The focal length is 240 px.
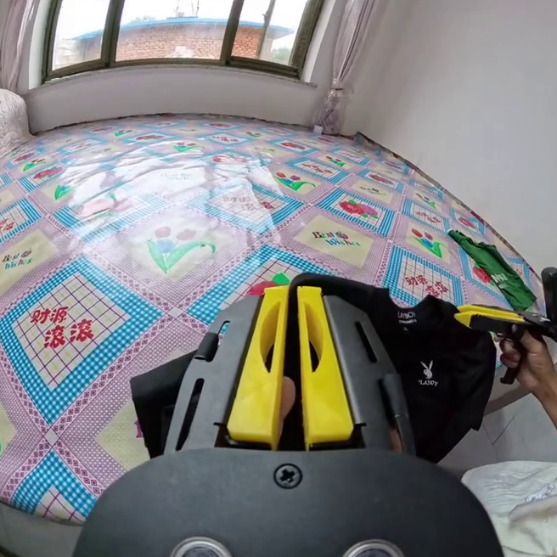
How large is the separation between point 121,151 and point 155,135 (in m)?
0.295

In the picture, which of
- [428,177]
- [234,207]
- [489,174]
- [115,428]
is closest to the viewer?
[115,428]

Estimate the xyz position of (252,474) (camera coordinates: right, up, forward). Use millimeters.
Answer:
(-7, -45, 44)

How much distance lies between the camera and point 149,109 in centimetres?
146.9

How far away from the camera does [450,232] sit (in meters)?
0.879

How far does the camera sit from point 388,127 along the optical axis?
1718 mm

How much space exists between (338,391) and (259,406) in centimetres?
2.6

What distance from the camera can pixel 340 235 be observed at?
0.656m

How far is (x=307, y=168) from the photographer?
1.042 m

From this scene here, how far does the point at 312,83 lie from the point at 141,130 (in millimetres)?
1410

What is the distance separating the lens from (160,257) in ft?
1.529

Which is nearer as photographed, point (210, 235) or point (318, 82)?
point (210, 235)

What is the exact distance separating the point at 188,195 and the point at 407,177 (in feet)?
4.883

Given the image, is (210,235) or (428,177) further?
(428,177)

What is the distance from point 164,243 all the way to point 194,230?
0.270ft

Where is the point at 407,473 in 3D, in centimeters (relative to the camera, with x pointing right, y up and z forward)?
(3.0, -4.6, 4.0)

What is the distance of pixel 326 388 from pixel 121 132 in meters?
1.680

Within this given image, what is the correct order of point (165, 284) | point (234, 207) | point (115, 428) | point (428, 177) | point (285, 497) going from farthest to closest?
point (428, 177) > point (234, 207) > point (165, 284) > point (115, 428) > point (285, 497)

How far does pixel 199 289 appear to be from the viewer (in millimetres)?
426

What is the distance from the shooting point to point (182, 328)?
14.26 inches

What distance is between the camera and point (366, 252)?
0.621 metres

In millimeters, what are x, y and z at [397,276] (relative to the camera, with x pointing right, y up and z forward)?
(311, 9, 576)
